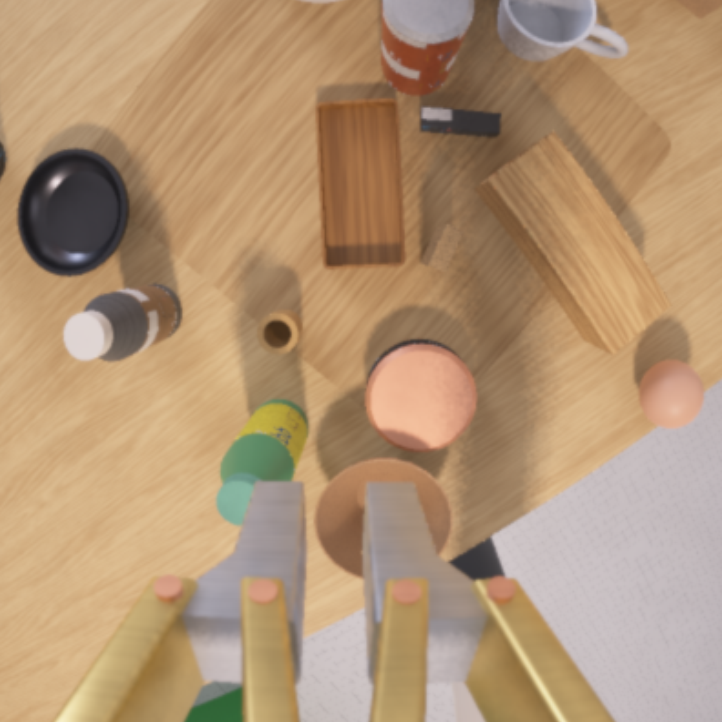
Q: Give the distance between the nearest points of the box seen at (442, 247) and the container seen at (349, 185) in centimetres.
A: 1.3
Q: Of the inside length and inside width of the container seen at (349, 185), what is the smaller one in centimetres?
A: 5.7
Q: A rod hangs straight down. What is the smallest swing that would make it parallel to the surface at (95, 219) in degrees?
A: 90
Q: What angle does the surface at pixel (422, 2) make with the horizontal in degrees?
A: 0
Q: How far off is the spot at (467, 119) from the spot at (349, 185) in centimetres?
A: 10.4
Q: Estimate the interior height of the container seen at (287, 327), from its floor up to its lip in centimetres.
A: 3.2
